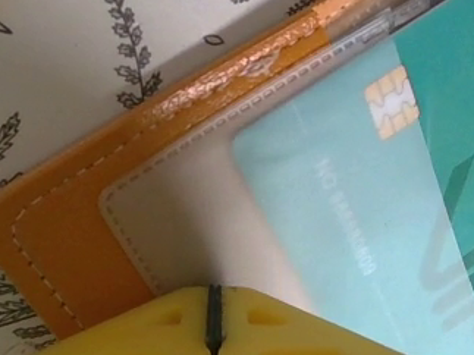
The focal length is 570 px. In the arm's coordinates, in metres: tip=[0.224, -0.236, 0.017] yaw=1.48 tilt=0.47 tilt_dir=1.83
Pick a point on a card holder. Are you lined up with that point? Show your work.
Card holder: at (56, 244)
Going straight down, the gripper lands at: (199, 298)
Error right in the image ≈ -0.023 m
Error up in the image ≈ 0.018 m
Image right, in the arm's axes = (cos(yaw), sin(yaw)) = (cos(1.48), sin(1.48)) = (0.091, 0.996)
Image up, in the arm's axes = (-sin(yaw), cos(yaw)) = (-0.996, 0.091)
Move = error right × image right + error up × image up = -0.023 × (0.091, 0.996) + 0.018 × (-0.996, 0.091) = (-0.020, -0.021) m
New position = tip + move = (0.224, -0.236) + (-0.020, -0.021) = (0.204, -0.257) m
Distance to move = √((-0.020)² + (-0.021)²) = 0.029 m
Lined up (within 0.02 m)? 0.029 ≥ 0.02, so no
